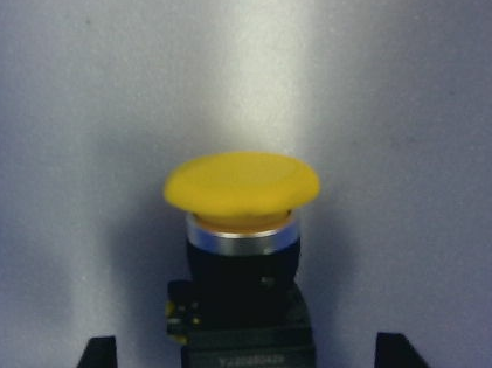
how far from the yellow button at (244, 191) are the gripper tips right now It's 58 mm.
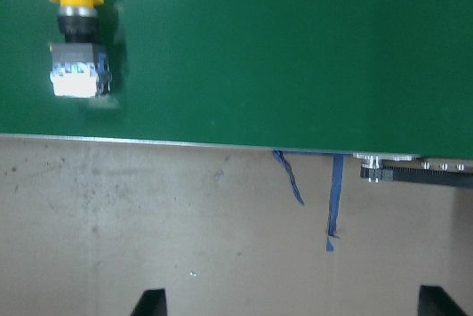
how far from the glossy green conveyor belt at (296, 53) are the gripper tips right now It's 219 mm.
